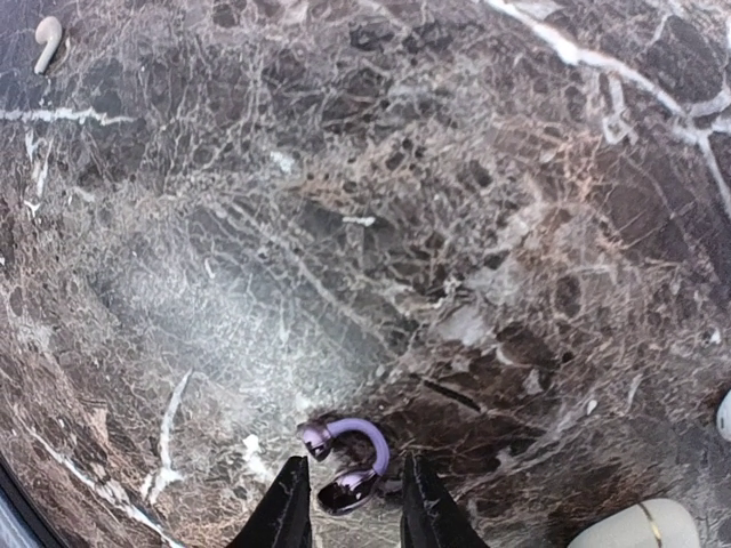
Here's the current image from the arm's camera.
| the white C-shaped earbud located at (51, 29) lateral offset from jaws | Left by 15.9 centimeters. |
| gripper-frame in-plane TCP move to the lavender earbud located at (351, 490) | Left by 0.1 centimeters, then down by 1.2 centimeters. |
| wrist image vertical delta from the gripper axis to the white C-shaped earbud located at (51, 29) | Up by 14.6 centimeters. |
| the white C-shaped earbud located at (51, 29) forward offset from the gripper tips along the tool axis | 11.3 centimeters. |
